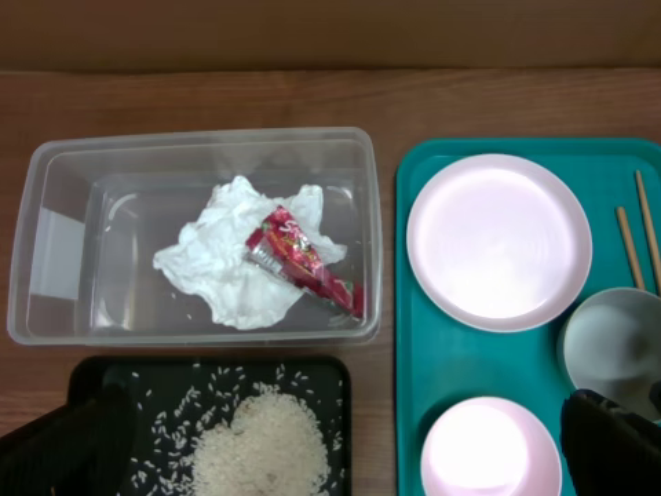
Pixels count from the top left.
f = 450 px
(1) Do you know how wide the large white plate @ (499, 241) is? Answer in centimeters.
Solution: 18.8 cm
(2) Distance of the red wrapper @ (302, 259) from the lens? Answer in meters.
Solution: 0.427 m
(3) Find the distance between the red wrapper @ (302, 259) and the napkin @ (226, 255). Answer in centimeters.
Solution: 8.6 cm
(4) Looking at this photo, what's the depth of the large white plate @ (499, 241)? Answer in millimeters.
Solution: 473 mm
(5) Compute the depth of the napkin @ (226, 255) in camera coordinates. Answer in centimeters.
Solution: 45.7 cm
